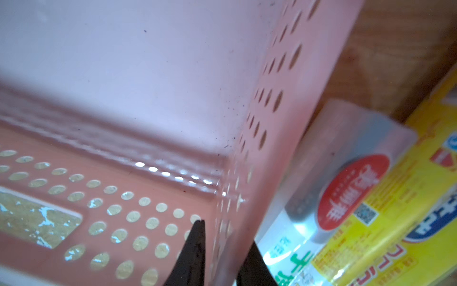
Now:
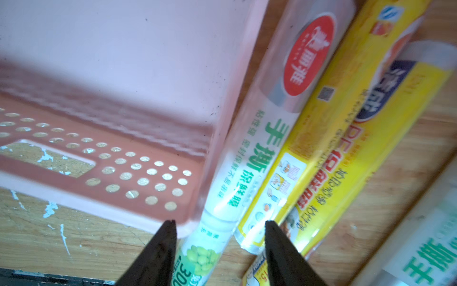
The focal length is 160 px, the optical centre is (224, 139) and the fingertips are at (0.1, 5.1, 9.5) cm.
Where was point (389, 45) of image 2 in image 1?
[454, 180]
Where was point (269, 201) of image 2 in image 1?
out of view
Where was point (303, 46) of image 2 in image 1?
[346, 182]
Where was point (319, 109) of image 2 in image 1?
[356, 227]
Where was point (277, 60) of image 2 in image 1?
[310, 188]
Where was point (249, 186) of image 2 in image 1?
out of view
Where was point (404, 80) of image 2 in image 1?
out of view
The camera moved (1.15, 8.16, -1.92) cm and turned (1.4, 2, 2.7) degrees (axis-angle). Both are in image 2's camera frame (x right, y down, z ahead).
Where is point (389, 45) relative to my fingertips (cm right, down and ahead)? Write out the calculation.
Match in image 1: (454, 180)
Lens distortion: small
Corrected for the turn = (454, 180) rotated by (-1.4, -2, -2.7) degrees = (441, 172)
Disparity in y = 172 - 45 = 127 px
Pixels from centre = 172 - 139 = 33 px
Depth = (focal length · move down - pixels from centre · move ahead) / disparity = (160 · 8.16 - 33 · (-1.92)) / 127 = (1305.6 - (-63.36)) / 127 = 1368.96 / 127 = 10.8 cm
Right of the camera ≈ 11.3 cm
Down from the camera ≈ -5.9 cm
Offset = (right, down, depth) - fingertips = (11.3, -5.9, 10.8) - (0.1, 5.1, 9.5) = (11.2, -11.0, 1.3) cm
Between the fingers? no
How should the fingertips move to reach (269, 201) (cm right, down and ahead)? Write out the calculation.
Match in image 1: out of view, so can't triangulate
Depth by eye ≈ 15.3 cm
Right of the camera ≈ 4.3 cm
Down from the camera ≈ 5.5 cm
Offset = (right, down, depth) - fingertips = (4.3, 5.5, 15.3) - (0.1, 5.1, 9.5) = (4.2, 0.4, 5.8) cm
Between the fingers? no
